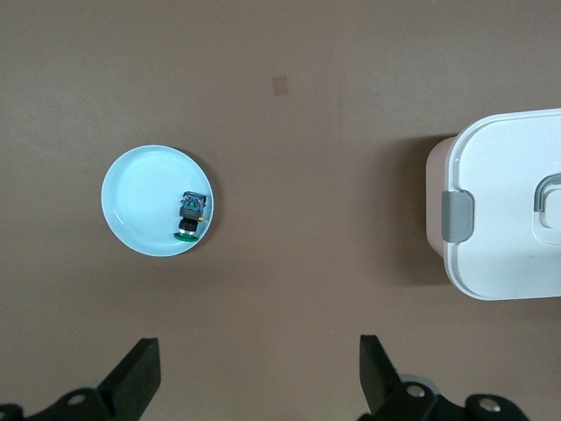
Query: What's the camera depth reading for the point at [216, 61], in inches? Return JSON.
Result: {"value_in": 21.0}
Query: Find the depth of the box located at [509, 220]. (in inches) Return JSON.
Result: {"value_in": 16.5}
Query: Based on this photo, what's the distance between the box located at [509, 220] and the point at [278, 24], in inches? Return JSON.
Result: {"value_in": 17.0}
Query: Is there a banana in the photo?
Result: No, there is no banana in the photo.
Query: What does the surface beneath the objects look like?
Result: It is a plain, smooth, brownish-grey surface.
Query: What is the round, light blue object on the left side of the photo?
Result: It is a plate.
Query: What distance separates the point at [278, 24] from the camera, in inches? Return JSON.
Result: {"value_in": 20.6}
